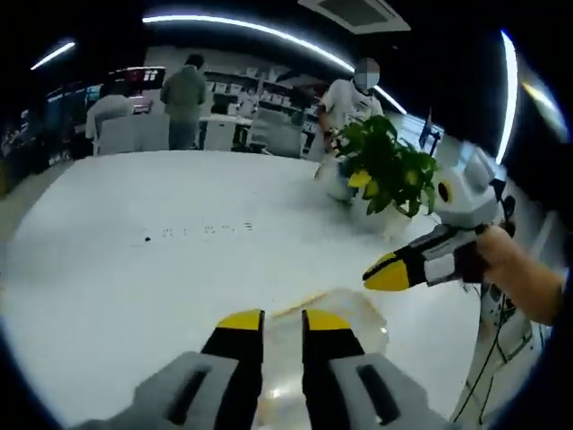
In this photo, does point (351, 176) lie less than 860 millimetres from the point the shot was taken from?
Yes
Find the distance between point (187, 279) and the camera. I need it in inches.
10.0 inches
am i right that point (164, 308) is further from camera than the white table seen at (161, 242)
No
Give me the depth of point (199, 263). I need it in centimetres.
28.8 centimetres
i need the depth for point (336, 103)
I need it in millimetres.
1186 millimetres
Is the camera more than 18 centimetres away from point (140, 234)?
Yes
